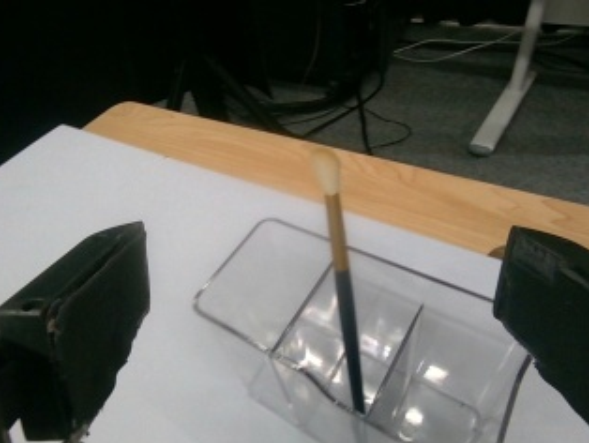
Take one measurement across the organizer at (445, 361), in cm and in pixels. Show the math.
Physical span: about 13.2 cm
Opposite edges: (197, 293), (510, 410)
Apparent span = sqrt((510 - 197)^2 + (410 - 293)^2) = 334 px
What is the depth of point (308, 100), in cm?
164.7
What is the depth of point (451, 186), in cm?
37.2
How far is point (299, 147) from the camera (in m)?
0.452
